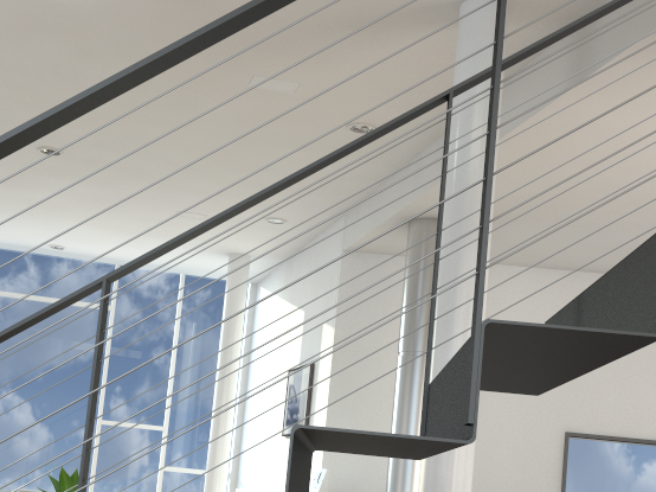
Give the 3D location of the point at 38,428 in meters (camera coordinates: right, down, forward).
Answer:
(-2.13, 1.33, 7.55)

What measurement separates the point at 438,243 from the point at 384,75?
1.67 metres

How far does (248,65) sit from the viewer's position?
392 centimetres

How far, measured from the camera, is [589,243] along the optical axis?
5.17m

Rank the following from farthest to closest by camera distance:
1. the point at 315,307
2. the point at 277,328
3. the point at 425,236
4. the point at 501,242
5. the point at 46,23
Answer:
the point at 277,328, the point at 315,307, the point at 501,242, the point at 425,236, the point at 46,23

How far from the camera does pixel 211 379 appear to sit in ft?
26.1

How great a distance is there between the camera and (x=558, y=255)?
5.47 meters

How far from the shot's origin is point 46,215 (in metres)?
6.53

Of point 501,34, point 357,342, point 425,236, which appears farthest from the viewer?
point 357,342

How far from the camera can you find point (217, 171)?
5.27 metres

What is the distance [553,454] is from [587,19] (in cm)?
354

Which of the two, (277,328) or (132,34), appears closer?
(132,34)

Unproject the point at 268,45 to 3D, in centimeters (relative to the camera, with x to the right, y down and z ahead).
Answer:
(-21, -69, 373)

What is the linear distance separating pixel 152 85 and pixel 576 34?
1683mm

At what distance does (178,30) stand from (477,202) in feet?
4.13

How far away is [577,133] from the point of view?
3.71m

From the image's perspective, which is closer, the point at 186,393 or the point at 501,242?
the point at 501,242

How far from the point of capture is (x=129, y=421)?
7.74m

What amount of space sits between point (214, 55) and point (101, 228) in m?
3.13

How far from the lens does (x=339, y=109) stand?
4.28 metres

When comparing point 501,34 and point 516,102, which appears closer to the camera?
point 501,34

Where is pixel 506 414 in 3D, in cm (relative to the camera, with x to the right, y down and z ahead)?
(96, 90, 561)

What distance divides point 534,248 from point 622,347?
388 cm
